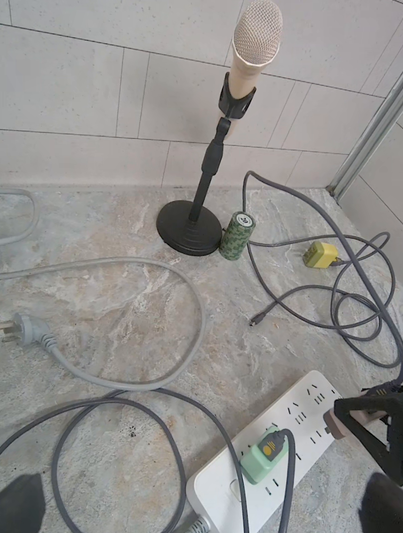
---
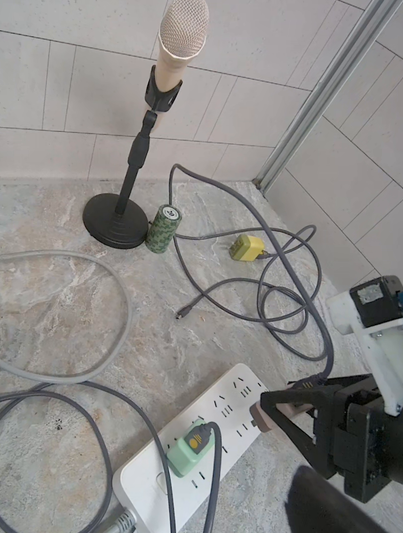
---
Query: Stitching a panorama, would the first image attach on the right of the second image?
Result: no
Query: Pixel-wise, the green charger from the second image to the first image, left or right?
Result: right
